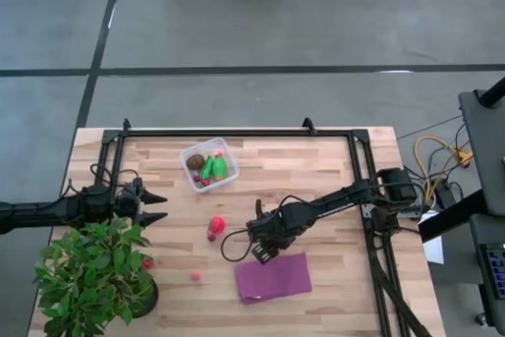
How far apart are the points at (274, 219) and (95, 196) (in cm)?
46.6
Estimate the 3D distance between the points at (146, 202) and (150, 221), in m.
0.070
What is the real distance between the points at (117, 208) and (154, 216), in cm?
10.4
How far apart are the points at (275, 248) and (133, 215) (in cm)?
42.6
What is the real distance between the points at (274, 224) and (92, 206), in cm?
47.2
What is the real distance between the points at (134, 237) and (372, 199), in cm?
61.1
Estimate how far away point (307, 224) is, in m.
0.763
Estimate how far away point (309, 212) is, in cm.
75.2
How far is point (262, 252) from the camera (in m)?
0.907
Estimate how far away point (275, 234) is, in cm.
81.2
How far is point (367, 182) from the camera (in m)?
0.687
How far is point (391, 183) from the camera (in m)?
0.688
